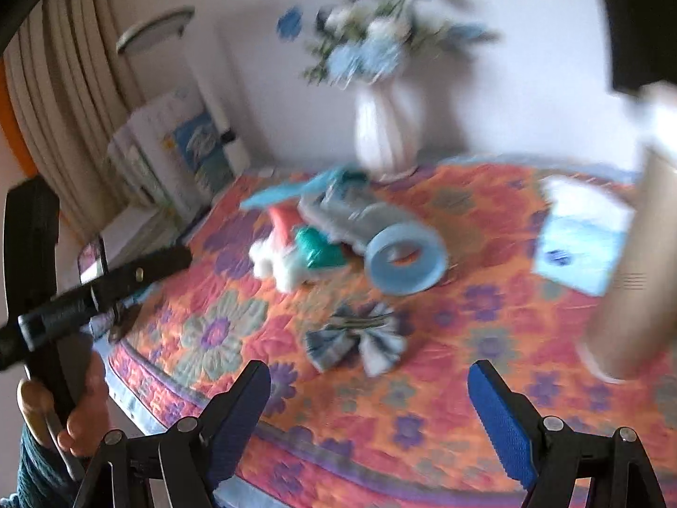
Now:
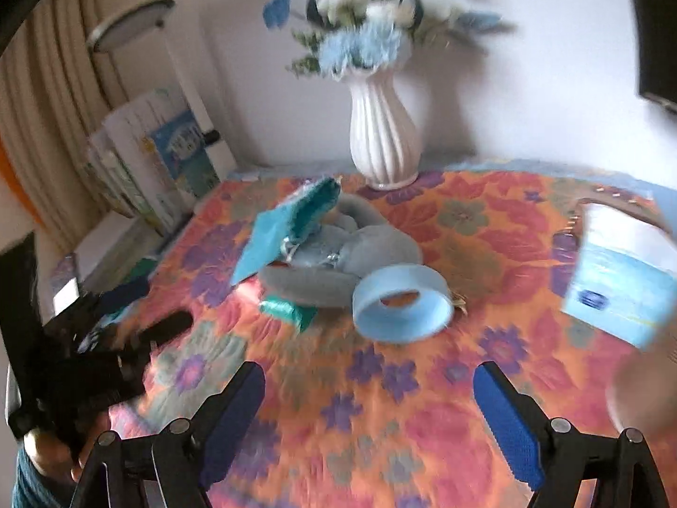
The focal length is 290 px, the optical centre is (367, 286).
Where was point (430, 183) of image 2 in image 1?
[426, 175]
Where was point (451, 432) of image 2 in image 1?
[441, 365]
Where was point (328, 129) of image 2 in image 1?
[335, 130]
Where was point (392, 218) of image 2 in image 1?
[392, 203]
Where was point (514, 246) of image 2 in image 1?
[496, 223]
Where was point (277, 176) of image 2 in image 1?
[290, 171]
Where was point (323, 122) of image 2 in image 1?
[331, 123]
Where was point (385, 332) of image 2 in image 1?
[388, 287]
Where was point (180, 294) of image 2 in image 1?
[204, 272]
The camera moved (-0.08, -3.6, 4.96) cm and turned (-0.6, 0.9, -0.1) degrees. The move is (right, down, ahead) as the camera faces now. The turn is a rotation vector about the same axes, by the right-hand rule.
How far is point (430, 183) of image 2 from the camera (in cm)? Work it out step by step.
In image 1: (426, 175)
Lens distortion: too large to triangulate
Depth ≈ 36.0 cm
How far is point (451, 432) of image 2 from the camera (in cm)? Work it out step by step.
In image 1: (441, 365)
Lens distortion: too large to triangulate
Depth ≈ 16.3 cm
